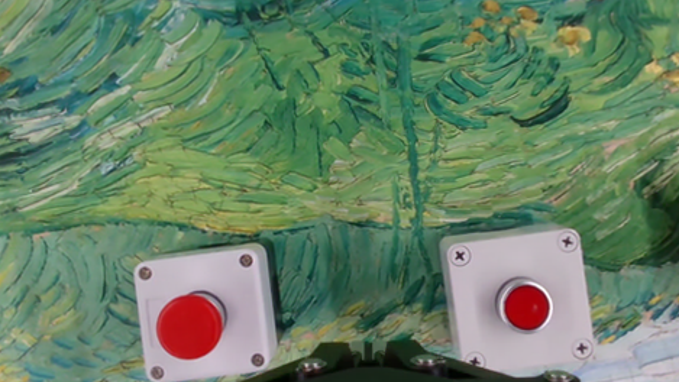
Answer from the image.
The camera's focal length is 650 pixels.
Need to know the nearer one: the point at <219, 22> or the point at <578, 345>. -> point at <578, 345>
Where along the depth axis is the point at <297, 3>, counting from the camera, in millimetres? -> 443
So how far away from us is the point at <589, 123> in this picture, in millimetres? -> 434
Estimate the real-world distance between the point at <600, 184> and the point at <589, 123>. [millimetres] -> 42
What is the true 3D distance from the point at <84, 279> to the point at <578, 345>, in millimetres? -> 321
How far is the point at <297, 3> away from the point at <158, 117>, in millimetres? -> 122
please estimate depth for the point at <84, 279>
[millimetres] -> 455
